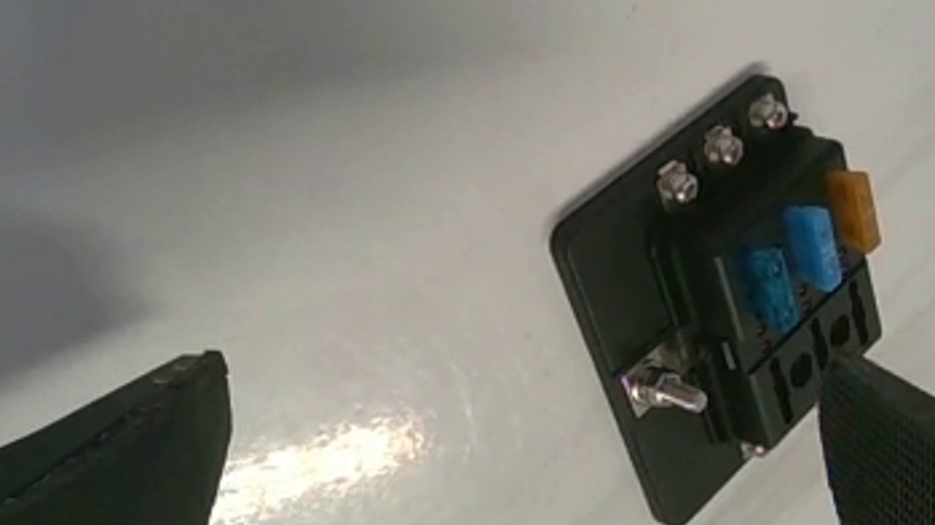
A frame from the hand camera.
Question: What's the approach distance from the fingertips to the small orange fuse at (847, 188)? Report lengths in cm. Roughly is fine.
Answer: 7 cm

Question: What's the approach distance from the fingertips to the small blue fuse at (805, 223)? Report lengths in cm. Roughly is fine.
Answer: 6 cm

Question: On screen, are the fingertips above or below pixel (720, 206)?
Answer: below

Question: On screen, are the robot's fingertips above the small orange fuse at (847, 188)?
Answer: no

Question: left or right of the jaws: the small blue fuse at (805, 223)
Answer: right

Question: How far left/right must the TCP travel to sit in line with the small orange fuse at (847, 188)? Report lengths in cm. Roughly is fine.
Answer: 8 cm to the right

